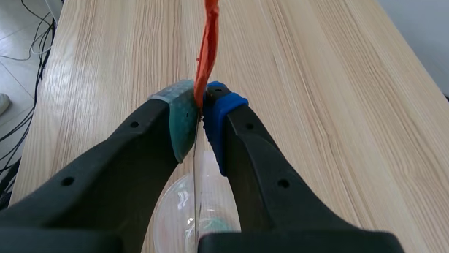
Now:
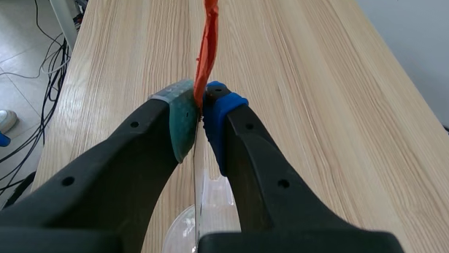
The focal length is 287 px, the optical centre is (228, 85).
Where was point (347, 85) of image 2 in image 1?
[345, 53]
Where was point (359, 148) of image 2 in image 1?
[357, 116]
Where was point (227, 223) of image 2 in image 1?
[223, 194]
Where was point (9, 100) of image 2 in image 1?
[1, 83]
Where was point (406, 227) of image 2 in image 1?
[404, 193]
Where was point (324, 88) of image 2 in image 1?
[321, 57]
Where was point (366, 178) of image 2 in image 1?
[364, 147]
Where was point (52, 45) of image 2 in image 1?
[41, 25]
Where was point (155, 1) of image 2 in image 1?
out of view
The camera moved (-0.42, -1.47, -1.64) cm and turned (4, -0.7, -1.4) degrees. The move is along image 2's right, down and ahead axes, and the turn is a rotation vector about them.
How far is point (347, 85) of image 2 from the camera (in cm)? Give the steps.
In image 1: (345, 53)
Lens distortion: small
Corrected for the turn = (345, 53) rotated by (-4, 0.7, 1.4) degrees = (349, 76)
Shift in y = 76 - 85 = -9 px, too small to triangulate
Estimated depth ≈ 50.1 cm
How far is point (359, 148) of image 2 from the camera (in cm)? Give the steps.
In image 1: (357, 116)
Lens distortion: small
Corrected for the turn = (357, 116) rotated by (-4, 0.7, 1.4) degrees = (362, 140)
Shift in y = 140 - 148 = -8 px, too small to triangulate
Estimated depth ≈ 42.0 cm
